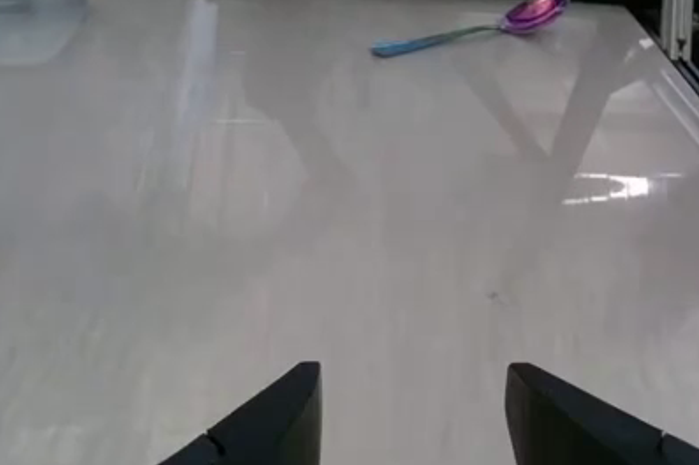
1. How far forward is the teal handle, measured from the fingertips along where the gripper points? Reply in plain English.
17.1 inches.
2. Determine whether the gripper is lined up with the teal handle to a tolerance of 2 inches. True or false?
False.
